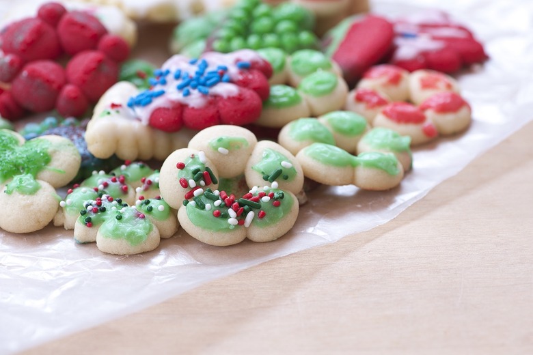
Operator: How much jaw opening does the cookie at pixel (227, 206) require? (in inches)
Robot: 1.6
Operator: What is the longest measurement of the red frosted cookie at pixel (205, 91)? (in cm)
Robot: 4.6
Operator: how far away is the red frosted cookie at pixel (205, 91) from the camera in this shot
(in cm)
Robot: 27.4
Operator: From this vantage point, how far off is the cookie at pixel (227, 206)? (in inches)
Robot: 9.8
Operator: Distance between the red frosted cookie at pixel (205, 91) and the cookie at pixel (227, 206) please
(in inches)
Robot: 1.7
